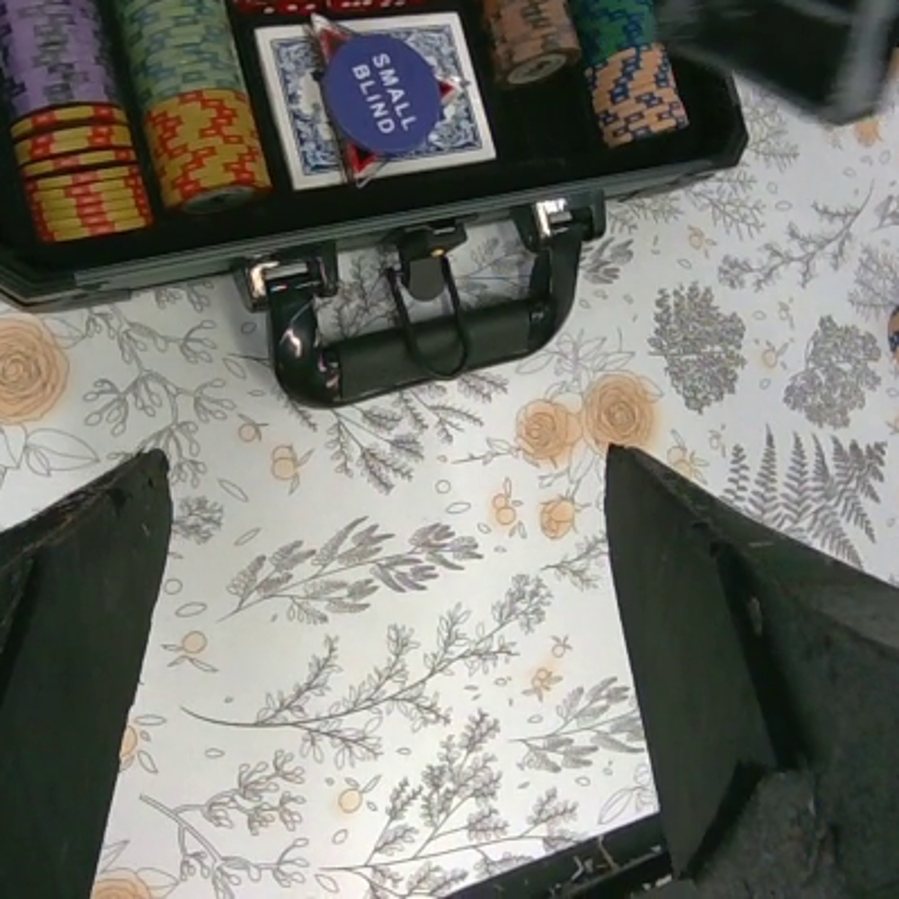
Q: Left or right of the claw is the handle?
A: left
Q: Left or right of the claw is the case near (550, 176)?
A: right
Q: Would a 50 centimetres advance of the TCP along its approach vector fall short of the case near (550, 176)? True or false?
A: false
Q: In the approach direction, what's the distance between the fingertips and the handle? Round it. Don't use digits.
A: fourteen centimetres
